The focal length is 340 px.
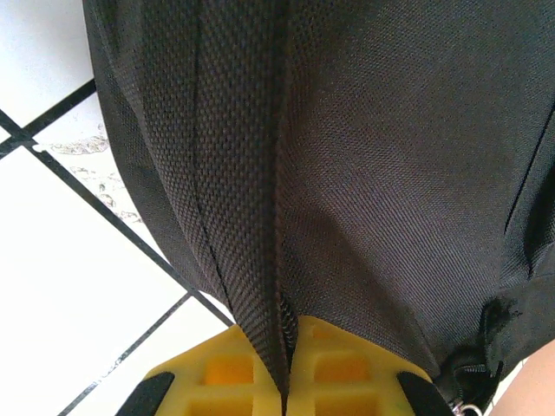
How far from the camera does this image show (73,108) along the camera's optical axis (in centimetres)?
12.1

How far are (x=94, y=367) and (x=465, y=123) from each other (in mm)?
214

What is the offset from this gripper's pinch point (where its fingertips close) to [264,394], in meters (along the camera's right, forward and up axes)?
(-0.003, -0.036, 0.003)

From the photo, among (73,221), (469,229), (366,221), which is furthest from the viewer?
(469,229)

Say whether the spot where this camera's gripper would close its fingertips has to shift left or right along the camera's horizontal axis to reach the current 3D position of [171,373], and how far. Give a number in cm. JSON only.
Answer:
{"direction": "left", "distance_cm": 2.1}

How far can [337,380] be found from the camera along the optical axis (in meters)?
0.07

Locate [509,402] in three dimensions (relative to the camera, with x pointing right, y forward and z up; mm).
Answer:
(470, 684, -387)

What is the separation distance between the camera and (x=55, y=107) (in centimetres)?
11.8

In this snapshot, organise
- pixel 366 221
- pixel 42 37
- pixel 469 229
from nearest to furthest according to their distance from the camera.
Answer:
pixel 42 37, pixel 366 221, pixel 469 229

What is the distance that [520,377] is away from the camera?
70.2 centimetres

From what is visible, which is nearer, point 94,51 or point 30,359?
point 94,51

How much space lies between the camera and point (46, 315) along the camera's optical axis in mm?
139

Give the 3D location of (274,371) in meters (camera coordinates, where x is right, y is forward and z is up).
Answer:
(0.000, 0.063, -0.030)

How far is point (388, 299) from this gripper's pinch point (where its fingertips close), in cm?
9.3

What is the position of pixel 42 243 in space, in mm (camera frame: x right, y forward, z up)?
(-89, 130, -13)

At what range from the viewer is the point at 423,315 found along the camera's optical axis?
18.3cm

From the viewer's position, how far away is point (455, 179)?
0.17 meters

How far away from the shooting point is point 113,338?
0.16m

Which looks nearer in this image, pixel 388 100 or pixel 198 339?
pixel 388 100

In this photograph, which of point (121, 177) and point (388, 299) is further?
point (388, 299)

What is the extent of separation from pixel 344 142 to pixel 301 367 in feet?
0.34

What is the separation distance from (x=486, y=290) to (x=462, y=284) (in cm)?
2.1

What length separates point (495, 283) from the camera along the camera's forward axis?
197mm

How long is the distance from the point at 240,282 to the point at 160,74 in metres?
0.04

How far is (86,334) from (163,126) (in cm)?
13.0

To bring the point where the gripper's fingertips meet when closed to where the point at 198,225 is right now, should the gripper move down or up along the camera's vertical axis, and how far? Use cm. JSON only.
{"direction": "up", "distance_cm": 3.1}

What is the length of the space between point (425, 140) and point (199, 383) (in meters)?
0.14
